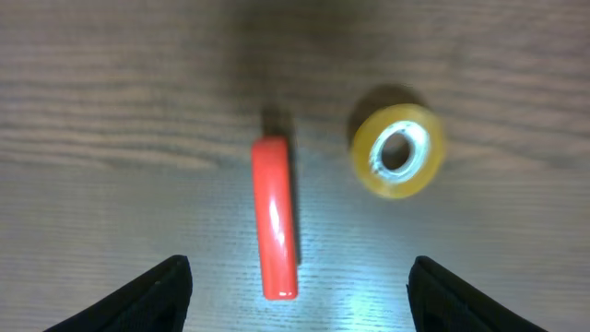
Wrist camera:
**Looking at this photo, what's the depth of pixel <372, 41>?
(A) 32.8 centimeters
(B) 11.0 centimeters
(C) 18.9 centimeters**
(C) 18.9 centimeters

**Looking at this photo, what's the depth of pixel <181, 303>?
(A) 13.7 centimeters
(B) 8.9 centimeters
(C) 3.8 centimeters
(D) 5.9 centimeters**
(B) 8.9 centimeters

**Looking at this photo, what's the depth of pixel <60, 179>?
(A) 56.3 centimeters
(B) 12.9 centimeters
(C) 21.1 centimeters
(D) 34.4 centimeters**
(C) 21.1 centimeters

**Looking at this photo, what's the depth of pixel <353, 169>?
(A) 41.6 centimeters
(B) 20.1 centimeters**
(B) 20.1 centimeters

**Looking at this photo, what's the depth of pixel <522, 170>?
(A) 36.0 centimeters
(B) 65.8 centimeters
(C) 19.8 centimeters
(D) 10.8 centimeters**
(C) 19.8 centimeters

